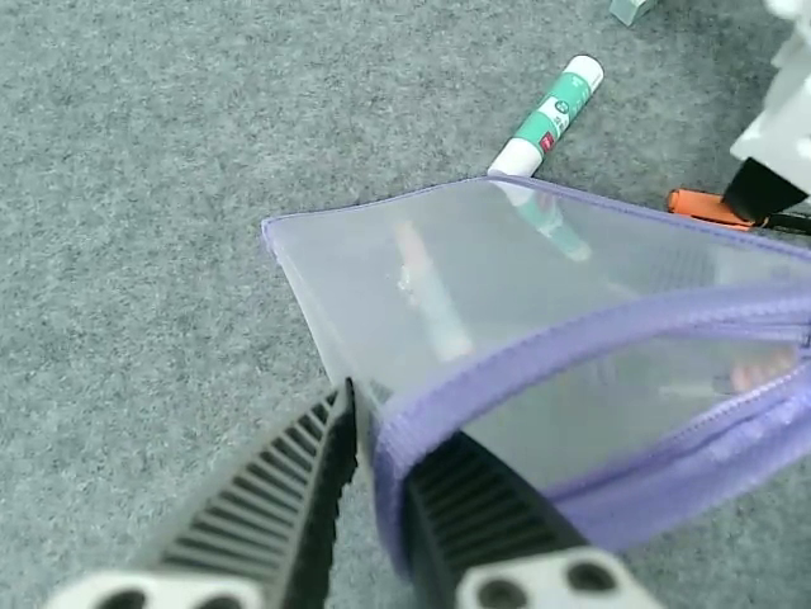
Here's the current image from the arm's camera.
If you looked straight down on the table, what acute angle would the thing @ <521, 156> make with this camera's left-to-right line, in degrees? 53
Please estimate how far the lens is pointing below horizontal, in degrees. 75
